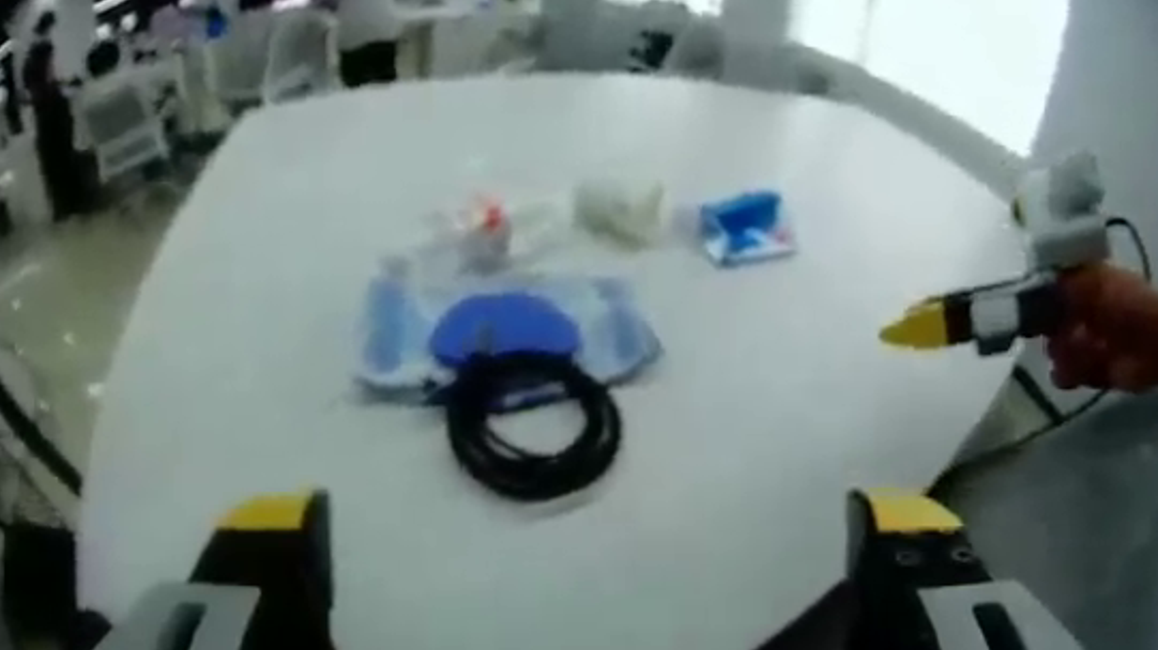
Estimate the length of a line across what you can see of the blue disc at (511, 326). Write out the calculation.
Real size ≈ 10.8 cm
Endpoints: (432, 334), (572, 321)
Size in pixels = √((572 − 432)² + (334 − 321)²) = 141 px
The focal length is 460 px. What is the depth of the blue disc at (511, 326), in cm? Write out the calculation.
Depth = focal length × real size / size in pixels = 460 × 10.8 / 141 = 35.2 cm
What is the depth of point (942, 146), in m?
1.672
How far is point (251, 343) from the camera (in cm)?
30.2
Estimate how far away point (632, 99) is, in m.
0.969
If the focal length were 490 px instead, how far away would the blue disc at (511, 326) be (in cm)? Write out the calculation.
Depth = focal length × real size / size in pixels = 490 × 10.8 / 141 = 37.5 cm
